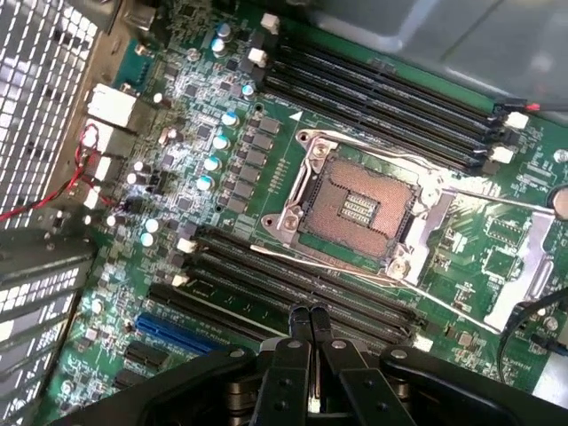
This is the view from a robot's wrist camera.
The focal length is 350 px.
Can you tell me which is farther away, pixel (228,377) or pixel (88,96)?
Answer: pixel (88,96)
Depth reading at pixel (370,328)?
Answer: about 209 mm
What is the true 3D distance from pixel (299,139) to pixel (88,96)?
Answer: about 118 mm
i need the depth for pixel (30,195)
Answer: about 176 mm
